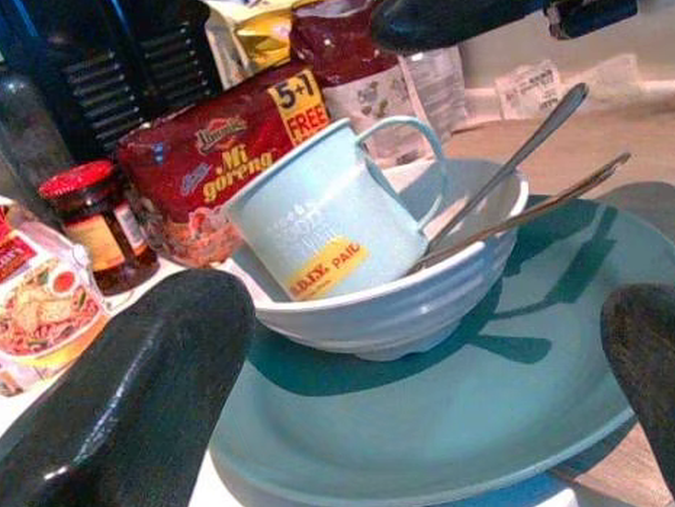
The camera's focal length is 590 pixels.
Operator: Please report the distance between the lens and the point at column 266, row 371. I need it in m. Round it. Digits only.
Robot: 0.30
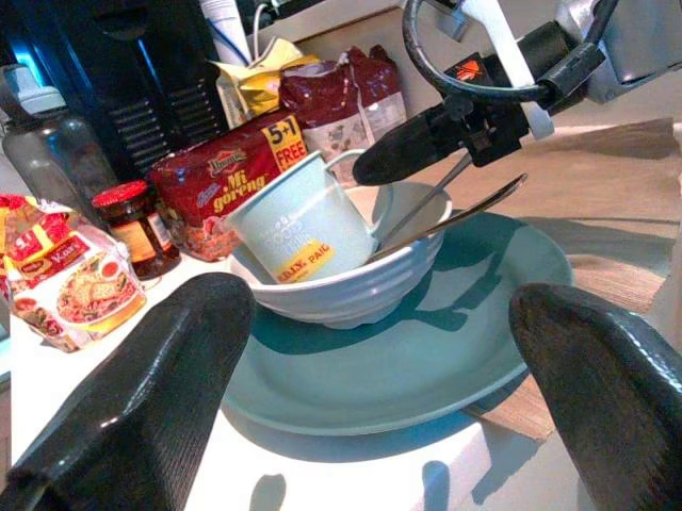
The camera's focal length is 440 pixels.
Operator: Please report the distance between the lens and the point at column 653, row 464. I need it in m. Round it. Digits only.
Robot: 0.06
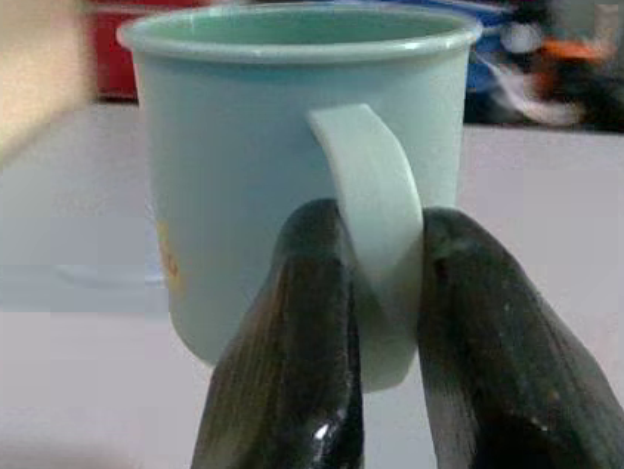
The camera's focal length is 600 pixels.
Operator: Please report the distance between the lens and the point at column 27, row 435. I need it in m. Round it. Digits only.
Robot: 0.25
